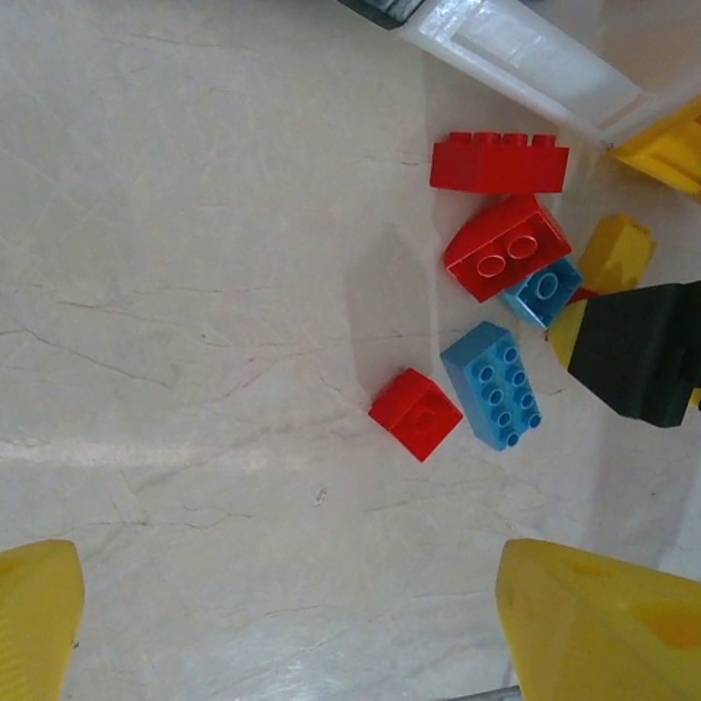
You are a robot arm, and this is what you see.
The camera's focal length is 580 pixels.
Operator: To centre the blue lego at (484, 365) in view, should the wrist camera pan right or left?
A. left
B. right
Robot: B
Operator: If this photo were flipped vertically, would the blue lego at (484, 365) appear on the right or left side of the gripper?
A. left
B. right
Robot: B
